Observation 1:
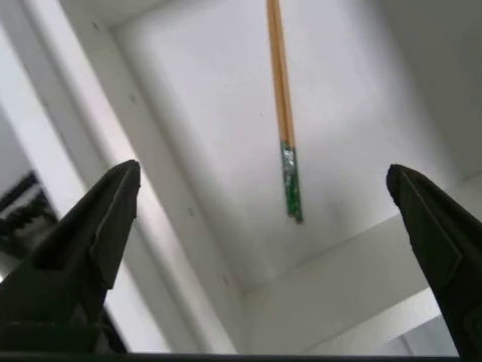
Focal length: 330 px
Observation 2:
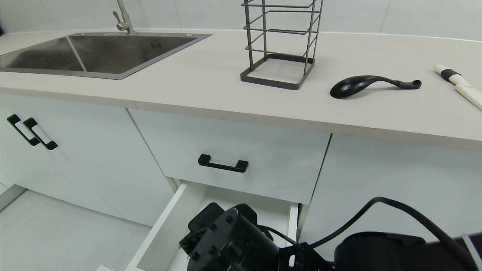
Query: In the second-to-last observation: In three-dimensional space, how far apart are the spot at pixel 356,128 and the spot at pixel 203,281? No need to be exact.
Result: about 8 inches
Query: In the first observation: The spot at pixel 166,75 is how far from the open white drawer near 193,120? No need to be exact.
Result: about 2 inches
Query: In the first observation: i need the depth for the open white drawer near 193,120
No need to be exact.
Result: about 13 inches
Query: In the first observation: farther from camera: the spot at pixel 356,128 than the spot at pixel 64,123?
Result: yep
